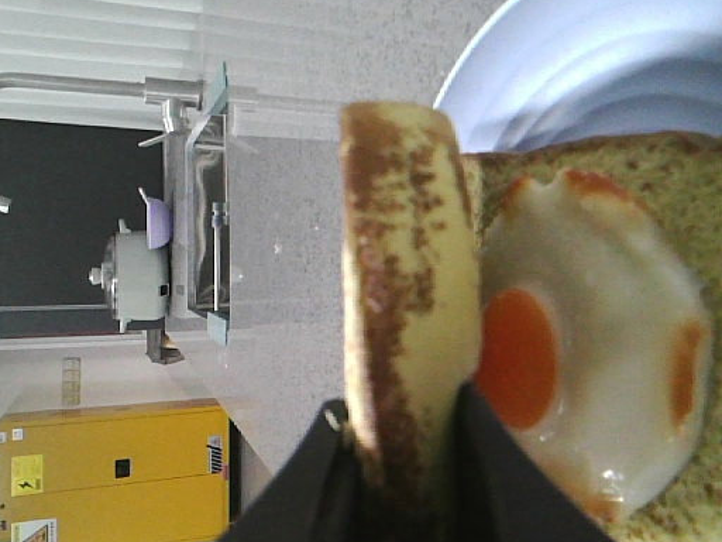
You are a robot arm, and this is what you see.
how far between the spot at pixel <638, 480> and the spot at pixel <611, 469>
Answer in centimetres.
0.7 cm.

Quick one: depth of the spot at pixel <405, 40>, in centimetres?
33.7 cm.

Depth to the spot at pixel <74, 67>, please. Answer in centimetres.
140.3 cm.

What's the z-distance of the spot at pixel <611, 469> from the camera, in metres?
0.148 m.

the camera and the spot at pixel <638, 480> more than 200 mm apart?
No.

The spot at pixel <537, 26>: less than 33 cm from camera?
Yes.

